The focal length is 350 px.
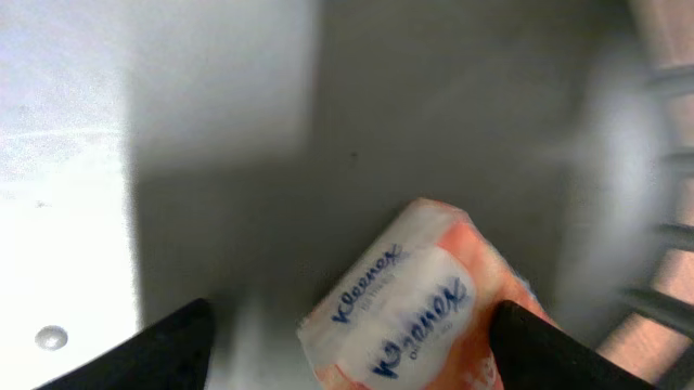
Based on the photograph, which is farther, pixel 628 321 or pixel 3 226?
pixel 628 321

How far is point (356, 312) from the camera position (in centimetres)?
8.7

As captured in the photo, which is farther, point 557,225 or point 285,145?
point 557,225

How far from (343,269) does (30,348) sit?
7.9 cm

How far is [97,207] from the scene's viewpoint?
0.273ft

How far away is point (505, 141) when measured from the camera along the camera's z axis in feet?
0.360

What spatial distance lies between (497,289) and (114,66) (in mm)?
106

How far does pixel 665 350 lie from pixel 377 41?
131mm

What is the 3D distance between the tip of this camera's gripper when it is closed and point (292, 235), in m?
0.027

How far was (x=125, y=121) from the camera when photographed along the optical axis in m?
0.082

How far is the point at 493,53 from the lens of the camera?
4.08 inches

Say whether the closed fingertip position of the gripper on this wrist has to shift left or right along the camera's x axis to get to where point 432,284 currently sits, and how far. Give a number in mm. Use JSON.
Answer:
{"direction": "right", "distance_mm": 21}

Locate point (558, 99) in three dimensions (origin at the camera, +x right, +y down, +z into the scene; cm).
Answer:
(6.8, -3.1, 11.3)

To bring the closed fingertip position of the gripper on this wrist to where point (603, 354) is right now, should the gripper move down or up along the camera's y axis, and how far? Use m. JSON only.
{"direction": "down", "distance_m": 0.021}

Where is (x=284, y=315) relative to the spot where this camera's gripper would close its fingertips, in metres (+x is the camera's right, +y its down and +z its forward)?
(-0.017, 0.000, 0.004)

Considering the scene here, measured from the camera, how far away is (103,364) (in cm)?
6.1

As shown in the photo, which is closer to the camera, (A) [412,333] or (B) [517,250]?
(A) [412,333]

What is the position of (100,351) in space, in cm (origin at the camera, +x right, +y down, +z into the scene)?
(-6.3, 4.0, 8.9)

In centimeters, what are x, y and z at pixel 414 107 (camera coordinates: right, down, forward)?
(1.9, -2.5, 10.0)

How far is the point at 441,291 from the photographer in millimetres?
84

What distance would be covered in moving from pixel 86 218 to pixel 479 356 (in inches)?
4.05

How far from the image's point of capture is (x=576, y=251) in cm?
12.4

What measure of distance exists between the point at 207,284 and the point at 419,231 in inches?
2.26

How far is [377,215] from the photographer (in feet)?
0.337
